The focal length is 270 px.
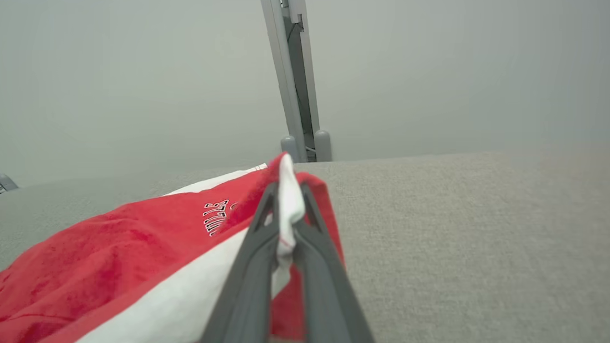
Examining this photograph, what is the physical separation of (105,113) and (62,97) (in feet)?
0.379

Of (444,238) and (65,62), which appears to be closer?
(444,238)

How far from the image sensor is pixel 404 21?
52.4cm

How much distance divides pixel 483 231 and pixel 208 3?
58.5cm

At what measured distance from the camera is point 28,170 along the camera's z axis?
0.806 metres

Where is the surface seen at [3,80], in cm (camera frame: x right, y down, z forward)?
(-78.5, -23.9, 62.7)

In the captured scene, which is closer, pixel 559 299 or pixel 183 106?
pixel 559 299

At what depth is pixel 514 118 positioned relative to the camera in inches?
24.26

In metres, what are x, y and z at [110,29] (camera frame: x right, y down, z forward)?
(-0.419, -0.308, 0.553)

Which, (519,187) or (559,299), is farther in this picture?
(519,187)

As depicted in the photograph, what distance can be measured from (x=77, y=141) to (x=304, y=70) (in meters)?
0.675

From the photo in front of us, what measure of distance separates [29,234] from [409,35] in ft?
2.280

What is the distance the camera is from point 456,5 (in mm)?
501

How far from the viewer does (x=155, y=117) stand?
670mm

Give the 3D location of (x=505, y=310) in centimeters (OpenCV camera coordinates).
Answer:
(13.0, 9.0, 17.5)

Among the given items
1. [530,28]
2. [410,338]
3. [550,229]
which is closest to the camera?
[410,338]

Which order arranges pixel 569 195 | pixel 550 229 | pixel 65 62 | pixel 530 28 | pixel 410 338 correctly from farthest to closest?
pixel 65 62 → pixel 530 28 → pixel 569 195 → pixel 550 229 → pixel 410 338

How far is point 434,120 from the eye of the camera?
2.096 feet

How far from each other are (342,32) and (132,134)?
590 millimetres

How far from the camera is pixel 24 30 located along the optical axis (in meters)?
0.556

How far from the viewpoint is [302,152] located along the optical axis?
71.3 centimetres

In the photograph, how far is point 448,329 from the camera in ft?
0.559

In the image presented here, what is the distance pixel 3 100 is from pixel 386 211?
1015mm
